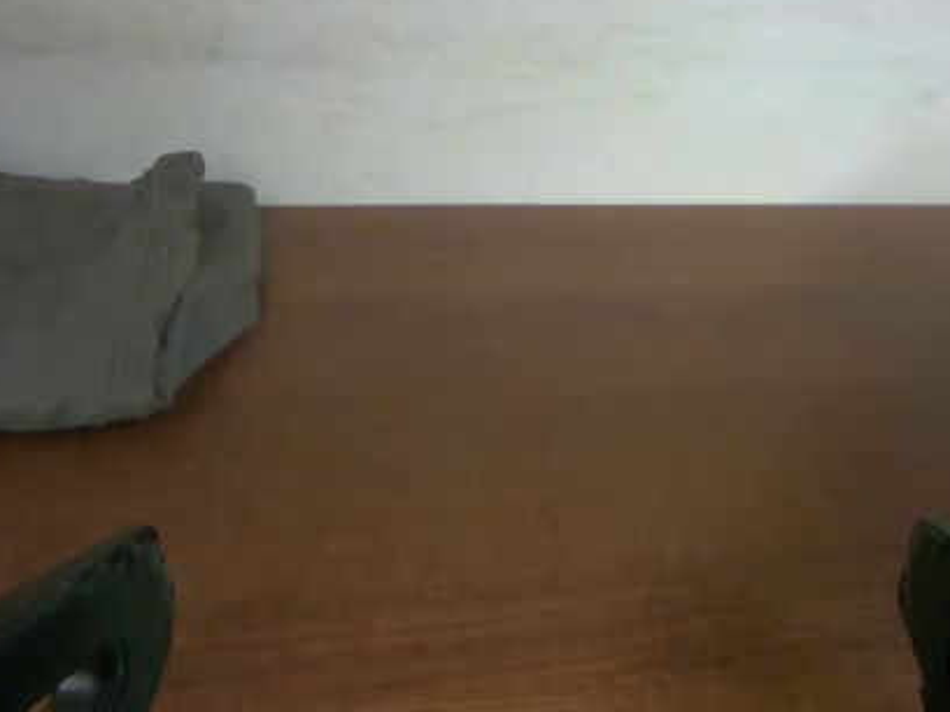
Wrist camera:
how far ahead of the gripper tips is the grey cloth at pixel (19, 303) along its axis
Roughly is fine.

about 0.30m

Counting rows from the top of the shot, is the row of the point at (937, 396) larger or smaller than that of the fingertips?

smaller

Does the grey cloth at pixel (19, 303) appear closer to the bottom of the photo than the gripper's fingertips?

no

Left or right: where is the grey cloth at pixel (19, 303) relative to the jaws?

left

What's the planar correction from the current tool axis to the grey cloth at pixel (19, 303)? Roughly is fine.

left: 0.29m, then down: 0.11m

